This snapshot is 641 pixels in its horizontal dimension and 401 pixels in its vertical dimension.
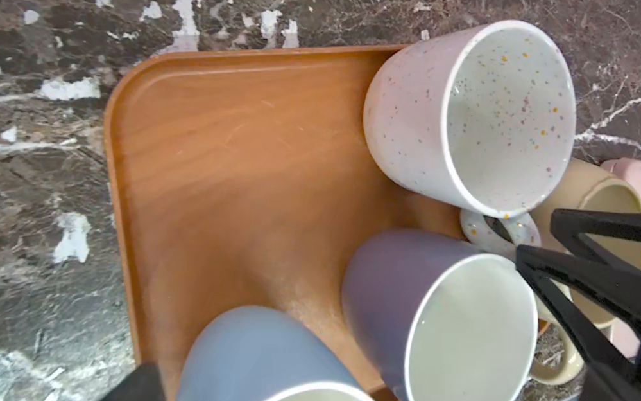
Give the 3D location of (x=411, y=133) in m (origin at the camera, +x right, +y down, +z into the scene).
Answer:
(0.045, -0.031, 0.207)

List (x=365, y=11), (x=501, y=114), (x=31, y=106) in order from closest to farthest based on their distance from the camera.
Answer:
(x=31, y=106)
(x=501, y=114)
(x=365, y=11)

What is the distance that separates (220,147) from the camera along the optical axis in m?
0.244

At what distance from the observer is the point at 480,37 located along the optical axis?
18.2 cm

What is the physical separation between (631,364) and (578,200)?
0.089 m

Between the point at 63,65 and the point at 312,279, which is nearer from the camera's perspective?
the point at 63,65

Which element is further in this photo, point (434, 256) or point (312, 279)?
point (312, 279)

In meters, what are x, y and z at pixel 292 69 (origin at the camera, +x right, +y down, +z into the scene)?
(-0.016, -0.073, 0.250)

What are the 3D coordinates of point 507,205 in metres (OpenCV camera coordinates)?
(0.095, 0.002, 0.211)

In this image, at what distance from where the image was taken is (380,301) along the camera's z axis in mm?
234

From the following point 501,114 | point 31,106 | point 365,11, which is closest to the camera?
point 31,106

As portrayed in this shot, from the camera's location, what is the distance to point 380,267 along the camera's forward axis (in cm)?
24.9

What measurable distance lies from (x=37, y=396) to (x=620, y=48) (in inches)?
18.86

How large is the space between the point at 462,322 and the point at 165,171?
18.6 cm

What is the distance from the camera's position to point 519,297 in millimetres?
231

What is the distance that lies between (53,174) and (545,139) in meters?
0.249

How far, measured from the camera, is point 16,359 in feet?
0.761

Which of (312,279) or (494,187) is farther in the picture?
(312,279)

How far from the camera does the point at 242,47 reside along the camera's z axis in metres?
0.242

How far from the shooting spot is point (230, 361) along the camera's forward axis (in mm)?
197

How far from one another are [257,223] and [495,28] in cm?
16.2

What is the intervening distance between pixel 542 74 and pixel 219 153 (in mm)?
178

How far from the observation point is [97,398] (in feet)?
0.813
